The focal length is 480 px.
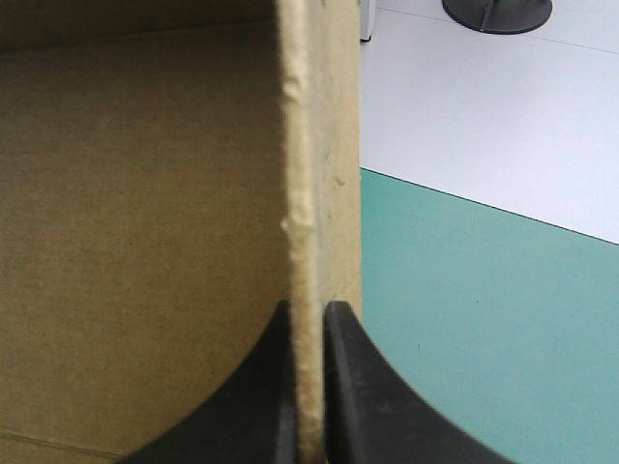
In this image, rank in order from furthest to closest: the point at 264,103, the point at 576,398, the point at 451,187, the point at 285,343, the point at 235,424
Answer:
the point at 451,187 → the point at 576,398 → the point at 264,103 → the point at 285,343 → the point at 235,424

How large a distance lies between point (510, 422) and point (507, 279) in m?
0.157

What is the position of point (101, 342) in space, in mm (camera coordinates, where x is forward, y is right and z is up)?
(211, -91, -58)

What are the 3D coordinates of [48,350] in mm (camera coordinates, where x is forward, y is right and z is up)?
(220, -119, -64)

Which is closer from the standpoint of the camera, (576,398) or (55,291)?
(55,291)

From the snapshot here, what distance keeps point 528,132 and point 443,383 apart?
1.324 ft

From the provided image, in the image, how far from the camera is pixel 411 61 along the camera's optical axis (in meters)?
0.819

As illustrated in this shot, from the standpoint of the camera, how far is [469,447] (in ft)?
0.208

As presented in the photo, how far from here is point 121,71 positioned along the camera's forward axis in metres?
0.197

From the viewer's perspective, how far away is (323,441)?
0.305 feet

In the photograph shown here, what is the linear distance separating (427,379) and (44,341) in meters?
0.387

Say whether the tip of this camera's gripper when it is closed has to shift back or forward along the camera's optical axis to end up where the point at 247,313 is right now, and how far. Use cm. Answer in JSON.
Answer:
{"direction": "forward", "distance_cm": 6.7}

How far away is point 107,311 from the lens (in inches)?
8.21

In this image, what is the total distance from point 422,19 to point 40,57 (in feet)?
2.660

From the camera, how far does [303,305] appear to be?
9.1 centimetres

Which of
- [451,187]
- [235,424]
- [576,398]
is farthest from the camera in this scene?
[451,187]

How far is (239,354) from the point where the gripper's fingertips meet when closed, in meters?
0.080

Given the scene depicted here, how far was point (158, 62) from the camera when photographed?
0.632 feet

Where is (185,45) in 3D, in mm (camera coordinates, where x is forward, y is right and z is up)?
(189, -49, 65)

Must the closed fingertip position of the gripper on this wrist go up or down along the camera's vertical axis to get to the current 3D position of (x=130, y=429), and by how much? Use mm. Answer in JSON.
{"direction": "down", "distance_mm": 64}

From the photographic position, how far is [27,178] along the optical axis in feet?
0.709

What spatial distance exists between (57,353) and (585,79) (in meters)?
0.836

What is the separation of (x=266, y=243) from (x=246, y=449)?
124mm

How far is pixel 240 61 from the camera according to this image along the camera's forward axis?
184 mm

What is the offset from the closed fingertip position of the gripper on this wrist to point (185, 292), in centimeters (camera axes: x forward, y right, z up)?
(7.4, -5.2, -0.2)

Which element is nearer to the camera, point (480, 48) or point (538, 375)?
point (538, 375)
